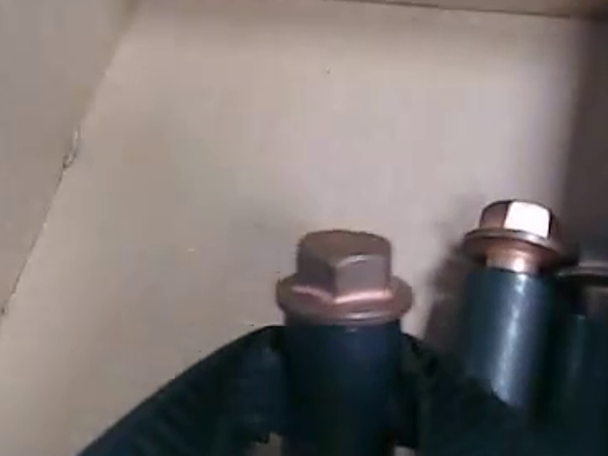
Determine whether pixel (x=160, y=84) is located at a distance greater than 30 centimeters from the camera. No
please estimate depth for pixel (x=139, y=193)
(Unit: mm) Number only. 194
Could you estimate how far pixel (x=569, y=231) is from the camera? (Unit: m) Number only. 0.163
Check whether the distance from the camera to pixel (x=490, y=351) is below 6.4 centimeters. No
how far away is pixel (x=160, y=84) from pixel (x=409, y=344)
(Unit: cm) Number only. 11.3
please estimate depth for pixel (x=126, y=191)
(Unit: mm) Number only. 195
